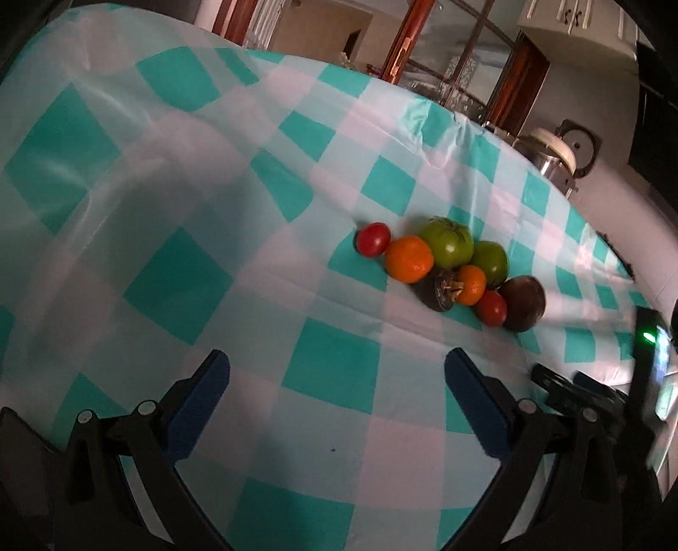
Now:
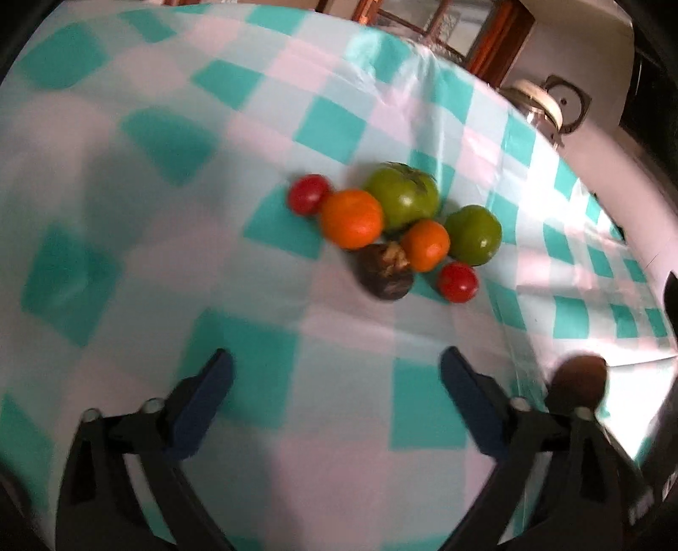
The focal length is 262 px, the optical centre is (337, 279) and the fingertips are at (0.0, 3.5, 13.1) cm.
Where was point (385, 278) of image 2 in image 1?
[438, 305]
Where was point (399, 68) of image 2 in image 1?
[442, 134]
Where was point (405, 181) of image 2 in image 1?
[450, 232]
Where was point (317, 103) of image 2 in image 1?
[378, 161]
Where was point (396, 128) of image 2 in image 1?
[439, 186]
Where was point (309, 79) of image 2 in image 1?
[371, 139]
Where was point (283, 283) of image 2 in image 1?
[363, 305]
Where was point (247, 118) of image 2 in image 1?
[325, 169]
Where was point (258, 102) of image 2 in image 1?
[333, 156]
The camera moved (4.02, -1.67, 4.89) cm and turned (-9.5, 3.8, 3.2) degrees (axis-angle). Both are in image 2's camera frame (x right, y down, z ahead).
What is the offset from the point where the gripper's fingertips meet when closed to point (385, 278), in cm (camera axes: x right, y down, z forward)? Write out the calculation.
In image 1: (438, 305)
Lens distortion: too large to triangulate
Estimated depth ≈ 16.7 cm
Right of the camera = (x − centre x) × depth ÷ focal length = (385 − 337) × 16.7 ÷ 262 = 3.1 cm
Down from the camera = (y − centre y) × depth ÷ focal length = (278 − 279) × 16.7 ÷ 262 = -0.1 cm
Offset = (right, down, depth) − fingertips = (3.1, -0.1, 16.7) − (0.0, 3.5, 13.1) = (3.1, -3.6, 3.6) cm
If I closed now, would that point be between the fingertips? no
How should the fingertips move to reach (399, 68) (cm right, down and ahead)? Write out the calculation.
In image 1: (442, 134)
Lens distortion: too large to triangulate
Estimated depth ≈ 19.6 cm
Right of the camera ≈ 6.3 cm
Down from the camera ≈ -21.5 cm
Offset = (right, down, depth) − fingertips = (6.3, -21.5, 19.6) − (0.0, 3.5, 13.1) = (6.3, -25.0, 6.5) cm
If I closed now, would that point be between the fingertips? no
